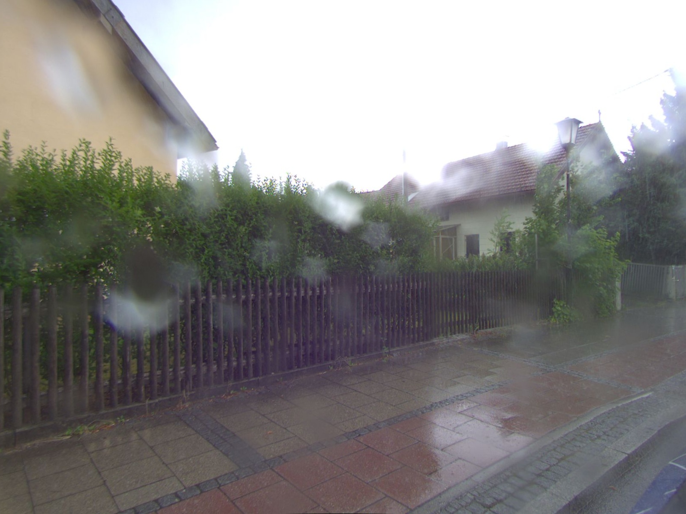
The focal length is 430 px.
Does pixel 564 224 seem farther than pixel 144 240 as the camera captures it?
Yes

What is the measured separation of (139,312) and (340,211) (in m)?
2.63

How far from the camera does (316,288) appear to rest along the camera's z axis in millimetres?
4875

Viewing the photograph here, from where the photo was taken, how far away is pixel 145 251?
3.97 m

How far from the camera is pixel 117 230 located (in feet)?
12.1

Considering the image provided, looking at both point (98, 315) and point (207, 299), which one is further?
point (207, 299)

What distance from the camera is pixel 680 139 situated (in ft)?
63.8

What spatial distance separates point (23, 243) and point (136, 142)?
19.3 ft

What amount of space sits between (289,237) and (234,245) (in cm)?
72

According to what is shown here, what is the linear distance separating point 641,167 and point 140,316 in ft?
55.0

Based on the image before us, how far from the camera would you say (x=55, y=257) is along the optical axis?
11.5 feet

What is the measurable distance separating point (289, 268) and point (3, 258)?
8.69 feet

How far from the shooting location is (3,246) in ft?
10.5

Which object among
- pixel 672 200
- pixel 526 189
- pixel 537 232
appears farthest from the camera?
pixel 526 189

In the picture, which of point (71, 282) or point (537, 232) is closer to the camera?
point (71, 282)

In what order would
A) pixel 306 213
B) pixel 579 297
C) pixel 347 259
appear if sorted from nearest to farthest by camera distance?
pixel 306 213, pixel 347 259, pixel 579 297

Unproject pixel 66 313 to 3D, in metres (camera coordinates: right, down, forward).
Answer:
(-2.17, 0.43, 3.34)

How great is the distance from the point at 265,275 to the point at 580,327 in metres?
7.70

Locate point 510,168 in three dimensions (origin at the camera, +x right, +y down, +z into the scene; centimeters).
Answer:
(808, -413, 2058)

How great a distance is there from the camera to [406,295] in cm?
604

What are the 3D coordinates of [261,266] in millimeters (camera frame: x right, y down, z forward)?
(-913, 100, 4740)

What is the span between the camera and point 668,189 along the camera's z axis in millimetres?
13961

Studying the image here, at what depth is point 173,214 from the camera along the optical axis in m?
4.09
